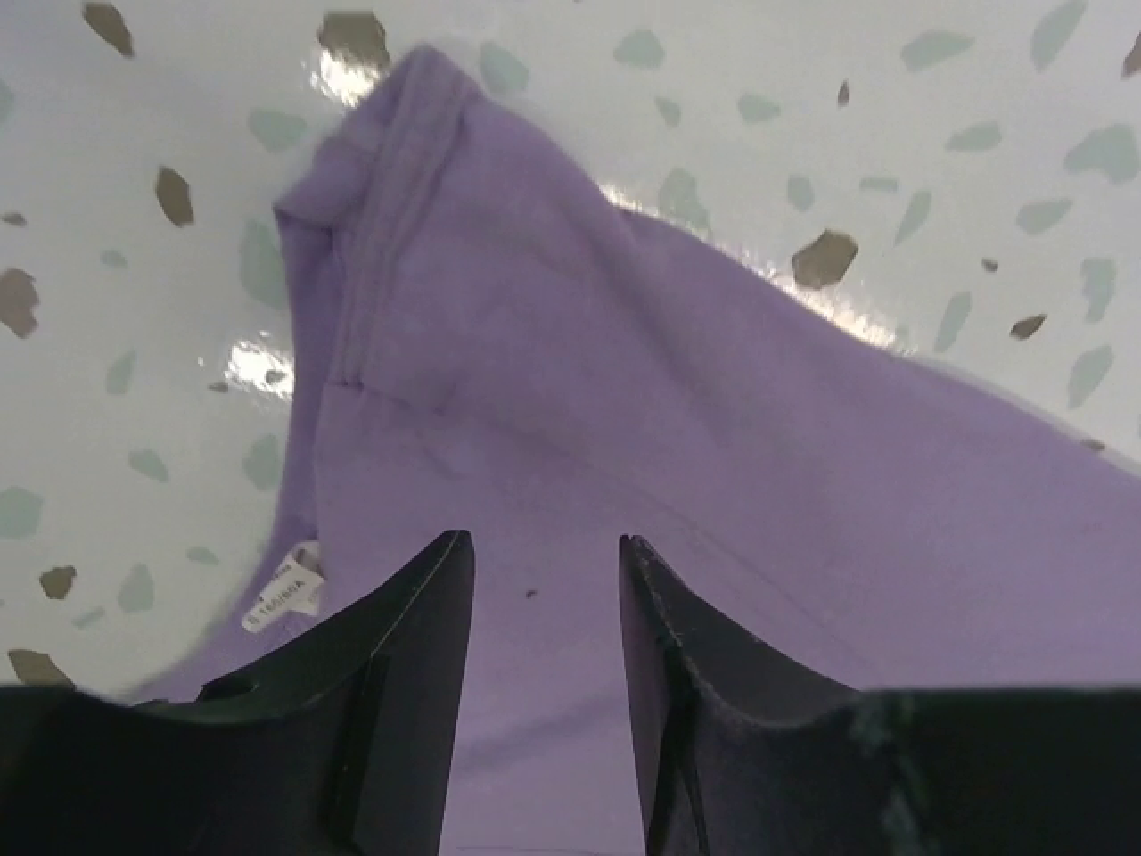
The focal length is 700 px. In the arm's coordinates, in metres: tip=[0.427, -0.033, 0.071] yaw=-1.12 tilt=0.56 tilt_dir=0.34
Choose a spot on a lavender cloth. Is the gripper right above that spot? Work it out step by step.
Lavender cloth: at (537, 370)
Where the gripper would land: (537, 464)
Error right in the picture: about 0.000 m
Error up in the picture: about 0.028 m
Picture right, in the arm's axes = (cos(yaw), sin(yaw)) = (cos(-1.12), sin(-1.12)) = (0.436, -0.900)
Picture up, in the arm's axes = (-sin(yaw), cos(yaw)) = (0.900, 0.436)
Move = error right * picture right + error up * picture up = 0.000 * (0.436, -0.900) + 0.028 * (0.900, 0.436) = (0.025, 0.012) m
New position = tip + move = (0.427, -0.033) + (0.025, 0.012) = (0.452, -0.021) m
Distance to move = sqrt(0.025^2 + 0.012^2) = 0.028 m
Lined up (within 0.02 m)? 0.028 >= 0.02, so no
